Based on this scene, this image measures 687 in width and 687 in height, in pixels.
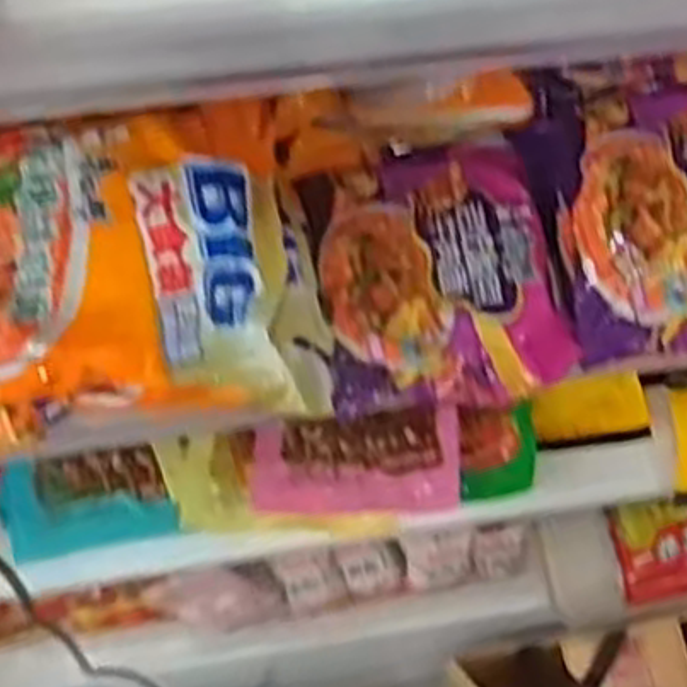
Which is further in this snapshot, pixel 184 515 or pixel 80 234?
pixel 184 515

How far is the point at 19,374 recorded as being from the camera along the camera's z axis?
0.547m

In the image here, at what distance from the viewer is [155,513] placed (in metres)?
0.907

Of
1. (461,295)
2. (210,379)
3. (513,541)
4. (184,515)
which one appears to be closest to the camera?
(210,379)

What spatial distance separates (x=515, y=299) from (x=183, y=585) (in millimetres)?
565

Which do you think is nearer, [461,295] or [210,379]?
[210,379]

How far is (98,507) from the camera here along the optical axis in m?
0.908

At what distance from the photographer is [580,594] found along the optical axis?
3.962 feet

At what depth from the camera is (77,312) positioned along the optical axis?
21.32 inches

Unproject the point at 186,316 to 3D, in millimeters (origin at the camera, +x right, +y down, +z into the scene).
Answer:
(-72, -13, 537)

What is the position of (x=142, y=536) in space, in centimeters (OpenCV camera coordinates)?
(-15.1, 14.5, 90.3)

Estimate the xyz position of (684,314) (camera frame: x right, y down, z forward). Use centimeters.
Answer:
(18.1, -1.5, 59.0)

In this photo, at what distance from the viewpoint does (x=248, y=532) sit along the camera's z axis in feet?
2.918

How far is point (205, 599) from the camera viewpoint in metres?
1.093

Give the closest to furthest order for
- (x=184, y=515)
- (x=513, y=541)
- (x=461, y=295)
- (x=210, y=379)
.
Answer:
(x=210, y=379) < (x=461, y=295) < (x=184, y=515) < (x=513, y=541)

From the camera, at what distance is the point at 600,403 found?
933mm

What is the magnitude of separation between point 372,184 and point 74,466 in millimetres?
383

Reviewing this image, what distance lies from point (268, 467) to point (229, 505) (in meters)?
0.041

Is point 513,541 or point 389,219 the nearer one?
point 389,219

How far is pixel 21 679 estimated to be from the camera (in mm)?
1213

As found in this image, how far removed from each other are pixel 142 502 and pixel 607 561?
53.1 centimetres

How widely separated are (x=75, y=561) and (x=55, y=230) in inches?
16.35
